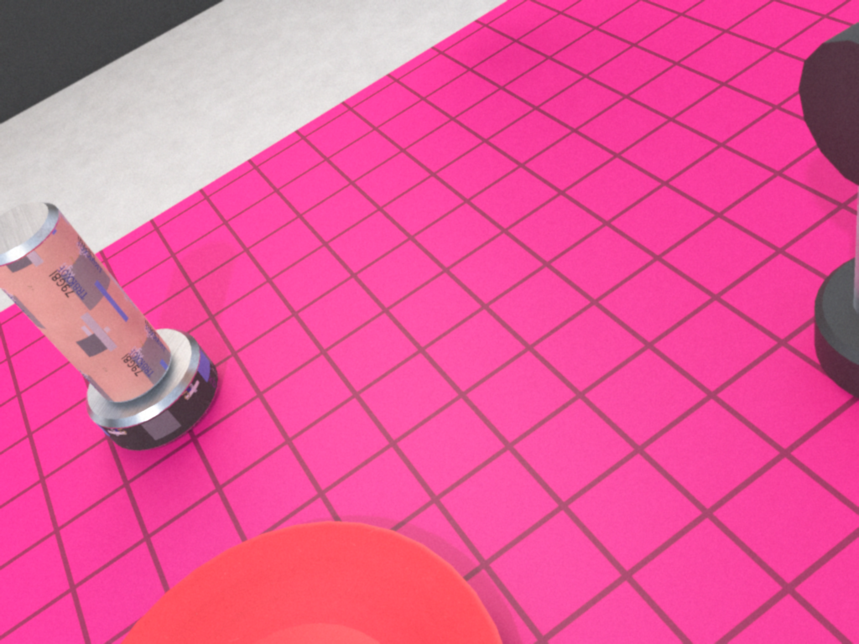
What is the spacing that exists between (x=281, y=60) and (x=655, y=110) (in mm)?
2345

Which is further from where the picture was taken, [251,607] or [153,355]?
[153,355]

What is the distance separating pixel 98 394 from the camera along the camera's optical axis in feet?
1.926

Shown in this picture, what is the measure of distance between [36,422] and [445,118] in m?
0.404

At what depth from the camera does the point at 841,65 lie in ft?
1.098

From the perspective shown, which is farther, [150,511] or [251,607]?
[150,511]

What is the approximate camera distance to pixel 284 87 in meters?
2.682

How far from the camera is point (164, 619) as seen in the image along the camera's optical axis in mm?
468

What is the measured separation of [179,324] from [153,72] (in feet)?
8.732

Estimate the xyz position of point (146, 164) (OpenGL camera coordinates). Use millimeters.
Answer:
(-850, 472, -2627)

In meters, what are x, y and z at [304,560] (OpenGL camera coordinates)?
(-0.067, -0.128, -0.470)

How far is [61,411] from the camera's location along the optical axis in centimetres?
64.3

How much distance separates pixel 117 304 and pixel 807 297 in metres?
0.409

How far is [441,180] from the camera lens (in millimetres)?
688

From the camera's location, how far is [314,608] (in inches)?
18.07

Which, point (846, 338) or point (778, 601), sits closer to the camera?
point (778, 601)

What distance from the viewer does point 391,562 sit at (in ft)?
1.477
